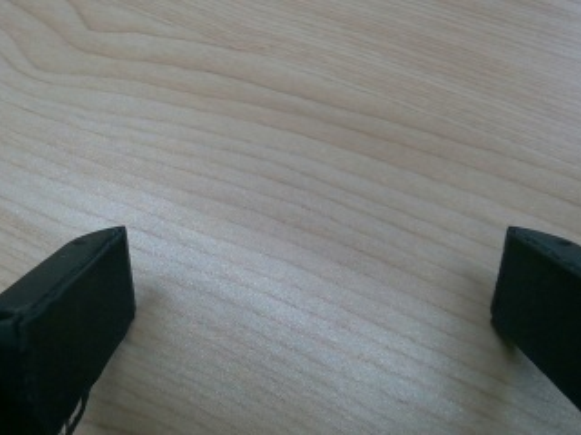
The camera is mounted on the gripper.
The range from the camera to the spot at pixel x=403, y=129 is 0.127 m.
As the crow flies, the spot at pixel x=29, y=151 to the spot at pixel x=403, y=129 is 0.118 m.
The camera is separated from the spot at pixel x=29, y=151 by 0.120 m.
